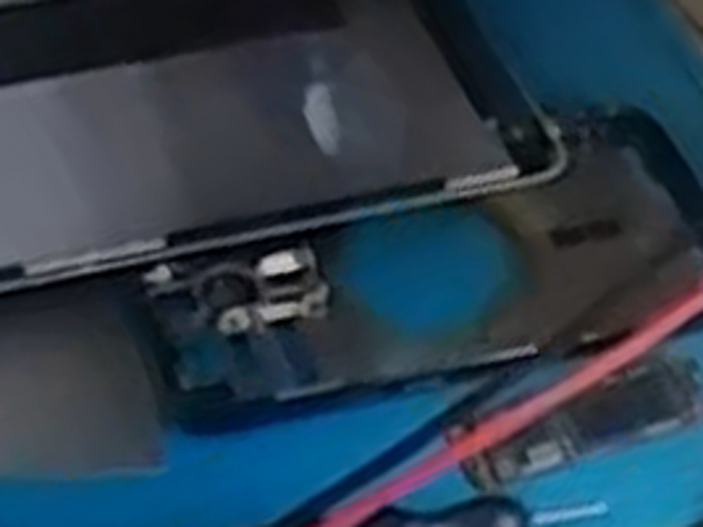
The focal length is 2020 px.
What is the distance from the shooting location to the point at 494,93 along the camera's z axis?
0.503 m

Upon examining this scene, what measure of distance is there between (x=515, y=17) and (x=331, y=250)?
8.5cm

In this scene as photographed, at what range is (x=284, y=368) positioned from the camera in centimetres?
46.9

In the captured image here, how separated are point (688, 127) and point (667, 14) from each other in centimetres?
4.1

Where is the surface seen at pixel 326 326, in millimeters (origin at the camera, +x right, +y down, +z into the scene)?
(-6, 15, 477)

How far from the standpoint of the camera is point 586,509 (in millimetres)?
444

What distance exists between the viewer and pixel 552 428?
0.452 meters

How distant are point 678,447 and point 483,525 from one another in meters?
0.052

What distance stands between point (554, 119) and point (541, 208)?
2.3 centimetres

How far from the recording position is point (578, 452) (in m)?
0.453

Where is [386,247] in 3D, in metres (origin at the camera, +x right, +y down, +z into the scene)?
(0.009, -0.004, 0.486)

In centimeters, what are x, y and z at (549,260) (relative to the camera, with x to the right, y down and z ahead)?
(5.0, -0.1, 50.4)

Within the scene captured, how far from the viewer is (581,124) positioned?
0.511 metres

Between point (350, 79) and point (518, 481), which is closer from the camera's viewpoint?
point (518, 481)

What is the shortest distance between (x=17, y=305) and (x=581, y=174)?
0.146m

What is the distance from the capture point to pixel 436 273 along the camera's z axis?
0.492 m

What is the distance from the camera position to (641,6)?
0.545 m

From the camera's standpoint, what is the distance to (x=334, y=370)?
460mm

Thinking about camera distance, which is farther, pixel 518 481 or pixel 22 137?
pixel 22 137

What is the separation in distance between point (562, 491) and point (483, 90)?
0.361 feet
